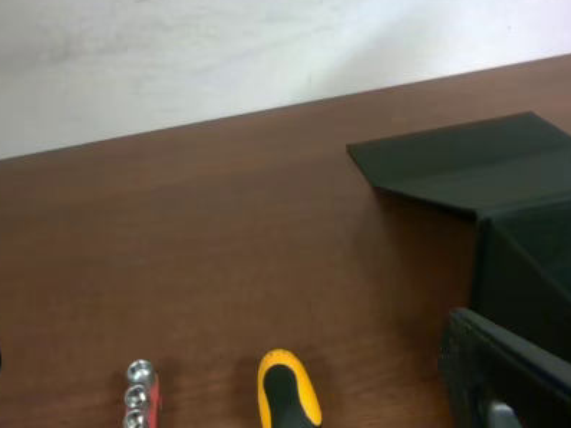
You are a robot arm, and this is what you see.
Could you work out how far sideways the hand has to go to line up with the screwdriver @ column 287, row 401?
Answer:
0.034 m to the right
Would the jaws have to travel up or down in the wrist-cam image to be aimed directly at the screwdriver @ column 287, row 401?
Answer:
down
